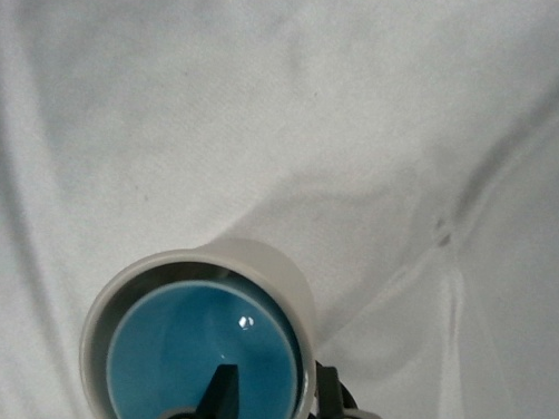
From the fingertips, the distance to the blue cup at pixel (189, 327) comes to 6 cm.
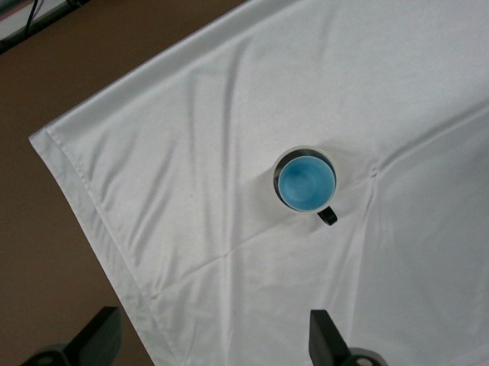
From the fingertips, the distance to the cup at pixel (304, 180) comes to 31 cm.
